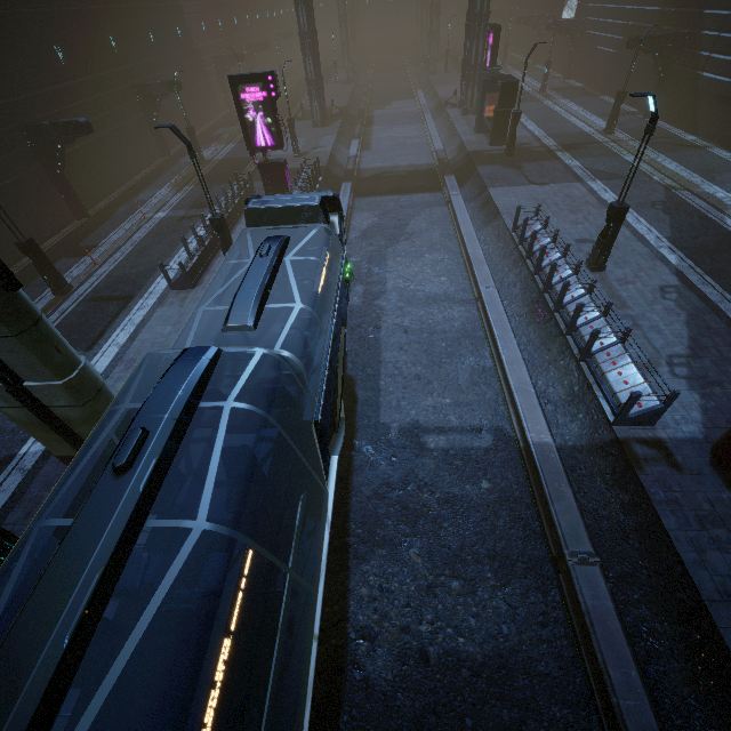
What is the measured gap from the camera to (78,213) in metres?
22.0

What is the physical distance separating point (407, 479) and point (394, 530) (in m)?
1.42

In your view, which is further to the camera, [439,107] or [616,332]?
[439,107]

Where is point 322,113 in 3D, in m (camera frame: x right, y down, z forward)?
(-3.87, -22.76, 33.03)

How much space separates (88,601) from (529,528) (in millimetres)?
8806

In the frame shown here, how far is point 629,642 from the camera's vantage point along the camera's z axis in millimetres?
6633

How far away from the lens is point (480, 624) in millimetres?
7590

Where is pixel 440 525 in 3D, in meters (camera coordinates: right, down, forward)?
(1.85, 3.97, 9.03)

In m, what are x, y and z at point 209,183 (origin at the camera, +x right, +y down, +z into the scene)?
(-10.73, -12.54, 25.16)

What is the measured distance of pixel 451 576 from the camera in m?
8.24

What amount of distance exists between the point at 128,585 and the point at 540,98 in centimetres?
4605

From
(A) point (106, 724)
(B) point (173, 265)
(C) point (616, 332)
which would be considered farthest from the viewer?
(B) point (173, 265)

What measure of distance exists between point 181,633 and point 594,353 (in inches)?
452

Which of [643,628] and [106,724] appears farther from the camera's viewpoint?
[643,628]

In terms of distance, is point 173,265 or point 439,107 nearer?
point 173,265

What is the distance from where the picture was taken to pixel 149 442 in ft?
12.5

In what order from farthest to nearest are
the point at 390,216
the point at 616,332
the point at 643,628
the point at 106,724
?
the point at 390,216
the point at 616,332
the point at 643,628
the point at 106,724

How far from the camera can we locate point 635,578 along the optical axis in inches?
302

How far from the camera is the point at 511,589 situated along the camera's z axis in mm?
7973

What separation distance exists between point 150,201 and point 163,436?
25489mm

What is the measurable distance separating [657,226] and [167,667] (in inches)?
857

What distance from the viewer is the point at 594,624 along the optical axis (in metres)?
6.86

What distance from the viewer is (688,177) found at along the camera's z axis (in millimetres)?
19781
